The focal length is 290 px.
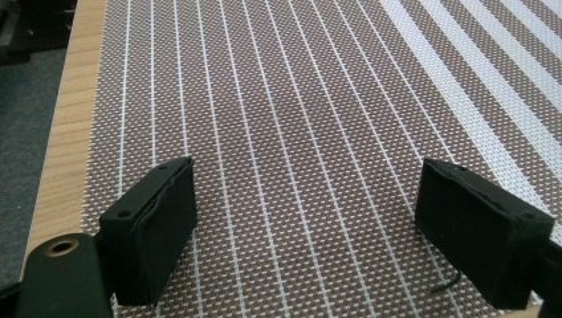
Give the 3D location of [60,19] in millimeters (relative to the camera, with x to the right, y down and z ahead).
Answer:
(-828, -525, 1074)

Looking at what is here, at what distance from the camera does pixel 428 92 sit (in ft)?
0.43

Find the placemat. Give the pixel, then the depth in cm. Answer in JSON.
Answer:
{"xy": [292, 133], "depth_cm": 12.0}

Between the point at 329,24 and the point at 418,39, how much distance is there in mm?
47

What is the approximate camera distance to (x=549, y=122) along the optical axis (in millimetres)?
122

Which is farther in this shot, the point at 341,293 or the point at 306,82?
the point at 306,82

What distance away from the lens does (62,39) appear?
1.05 m

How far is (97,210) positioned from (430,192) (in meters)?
0.11

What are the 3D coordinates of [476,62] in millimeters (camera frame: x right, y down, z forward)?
(96, -47, 139)

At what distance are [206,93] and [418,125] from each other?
9.4 cm

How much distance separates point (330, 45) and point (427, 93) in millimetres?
52

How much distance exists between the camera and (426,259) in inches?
3.75

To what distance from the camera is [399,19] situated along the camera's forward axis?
6.15 inches

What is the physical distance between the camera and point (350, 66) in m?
0.14

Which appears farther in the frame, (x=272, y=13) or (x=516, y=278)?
(x=272, y=13)

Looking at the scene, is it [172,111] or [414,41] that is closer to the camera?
[172,111]

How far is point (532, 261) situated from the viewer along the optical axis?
0.06 meters

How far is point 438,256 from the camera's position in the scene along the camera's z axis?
96 mm
